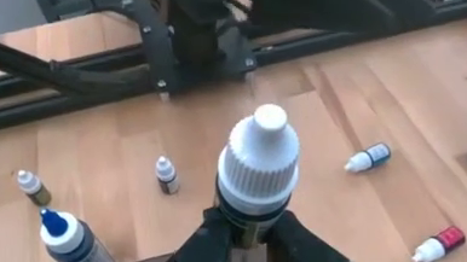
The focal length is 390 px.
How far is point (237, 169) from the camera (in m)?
0.08
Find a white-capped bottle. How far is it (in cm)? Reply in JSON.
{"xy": [166, 168], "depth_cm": 37.2}
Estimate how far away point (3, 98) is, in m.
0.49
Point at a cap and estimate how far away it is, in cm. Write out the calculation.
Position in the image: (259, 153)
Edge pixels: (219, 159), (297, 159)
Size in pixels = 297 - 219 = 78 px
Actual size ~ 1.7 cm
Depth = focal length * actual size / size in pixels = 390 * 1.7 / 78 = 8.5 cm
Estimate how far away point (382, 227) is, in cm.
36.3
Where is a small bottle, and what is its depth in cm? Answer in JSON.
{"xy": [28, 180], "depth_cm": 37.5}
